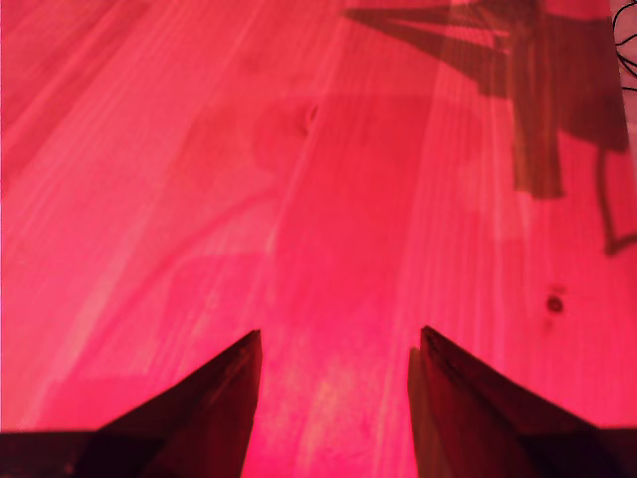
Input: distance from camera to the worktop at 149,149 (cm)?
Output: ~17.4 cm.
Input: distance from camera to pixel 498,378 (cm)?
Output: ~9.7 cm.
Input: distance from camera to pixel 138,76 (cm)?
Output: ~19.5 cm.
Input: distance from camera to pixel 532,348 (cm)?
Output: ~14.2 cm.
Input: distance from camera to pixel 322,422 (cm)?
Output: ~12.7 cm.
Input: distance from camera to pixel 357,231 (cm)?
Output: ~16.0 cm.
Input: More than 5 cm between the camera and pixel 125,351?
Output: Yes.
